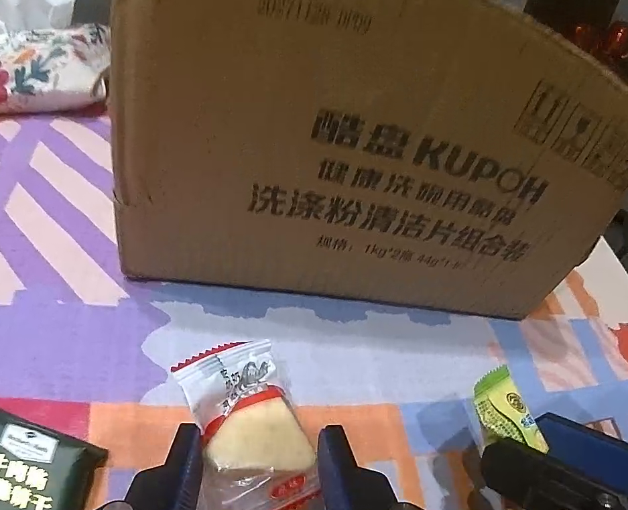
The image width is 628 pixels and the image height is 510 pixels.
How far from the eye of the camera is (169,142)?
0.423 feet

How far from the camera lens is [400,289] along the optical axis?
19.9 cm

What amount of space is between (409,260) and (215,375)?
10.3 cm

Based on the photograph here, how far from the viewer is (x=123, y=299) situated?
6.64 inches

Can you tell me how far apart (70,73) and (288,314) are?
24.7 cm

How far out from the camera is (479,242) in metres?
0.179

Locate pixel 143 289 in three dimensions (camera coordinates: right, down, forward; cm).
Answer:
(-7.7, 1.4, 17.5)

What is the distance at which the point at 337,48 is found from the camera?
11.4cm

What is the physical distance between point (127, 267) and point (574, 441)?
0.196 meters

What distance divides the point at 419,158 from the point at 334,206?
37 millimetres

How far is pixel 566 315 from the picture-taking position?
259mm

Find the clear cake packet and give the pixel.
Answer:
[248,437]

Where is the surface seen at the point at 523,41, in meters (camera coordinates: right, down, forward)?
(0.071, -0.074, 0.112)

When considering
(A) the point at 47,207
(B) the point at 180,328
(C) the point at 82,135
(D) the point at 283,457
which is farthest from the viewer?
(C) the point at 82,135

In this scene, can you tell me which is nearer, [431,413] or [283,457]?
[283,457]

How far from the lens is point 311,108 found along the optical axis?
12.8 centimetres

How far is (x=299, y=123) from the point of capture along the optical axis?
5.16 inches

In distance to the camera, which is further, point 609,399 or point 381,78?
point 609,399
